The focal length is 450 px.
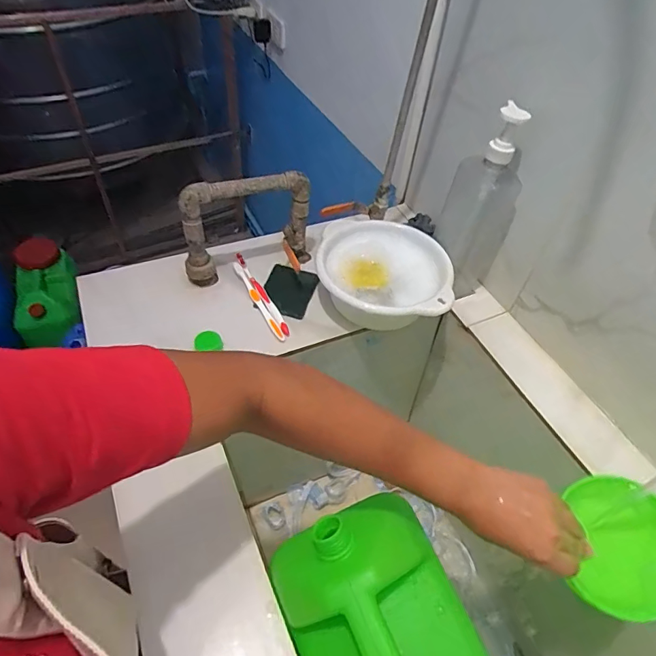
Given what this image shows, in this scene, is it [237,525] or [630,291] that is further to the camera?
[630,291]

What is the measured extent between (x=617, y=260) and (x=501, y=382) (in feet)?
0.917

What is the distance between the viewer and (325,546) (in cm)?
42.3

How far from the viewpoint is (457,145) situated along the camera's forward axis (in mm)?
774

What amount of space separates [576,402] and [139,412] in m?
0.597

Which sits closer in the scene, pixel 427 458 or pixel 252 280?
pixel 427 458

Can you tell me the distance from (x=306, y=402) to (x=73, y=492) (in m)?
0.163

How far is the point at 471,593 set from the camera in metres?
0.836

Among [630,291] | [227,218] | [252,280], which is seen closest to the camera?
[630,291]

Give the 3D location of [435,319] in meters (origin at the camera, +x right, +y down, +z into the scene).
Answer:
(0.175, -0.014, 0.735)

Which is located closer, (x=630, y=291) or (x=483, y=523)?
(x=483, y=523)

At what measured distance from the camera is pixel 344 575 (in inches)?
16.11

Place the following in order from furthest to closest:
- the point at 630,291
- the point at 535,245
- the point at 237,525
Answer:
1. the point at 535,245
2. the point at 630,291
3. the point at 237,525

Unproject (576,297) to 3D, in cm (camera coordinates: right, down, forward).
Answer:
(34.3, -4.3, 62.5)

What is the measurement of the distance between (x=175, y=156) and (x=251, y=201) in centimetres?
36.2

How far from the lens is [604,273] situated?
580 mm

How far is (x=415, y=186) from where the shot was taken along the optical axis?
88.3 cm

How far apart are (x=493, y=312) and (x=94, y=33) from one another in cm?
144.5

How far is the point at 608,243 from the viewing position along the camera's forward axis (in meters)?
0.568

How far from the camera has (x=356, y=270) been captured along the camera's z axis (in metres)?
0.705

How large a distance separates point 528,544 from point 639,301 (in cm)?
34.0

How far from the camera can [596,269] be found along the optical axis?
59.0 cm

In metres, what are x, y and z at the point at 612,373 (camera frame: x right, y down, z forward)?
(0.363, 0.058, 0.577)
